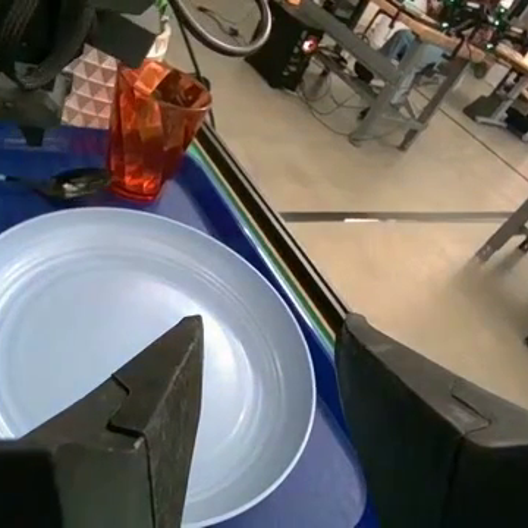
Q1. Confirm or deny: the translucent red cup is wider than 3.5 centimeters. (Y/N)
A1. Y.

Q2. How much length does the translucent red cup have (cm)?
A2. Around 13 centimeters.

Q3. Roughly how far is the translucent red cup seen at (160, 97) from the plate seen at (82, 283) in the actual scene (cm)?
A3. Around 20 centimeters.

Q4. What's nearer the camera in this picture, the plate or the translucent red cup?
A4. The plate.

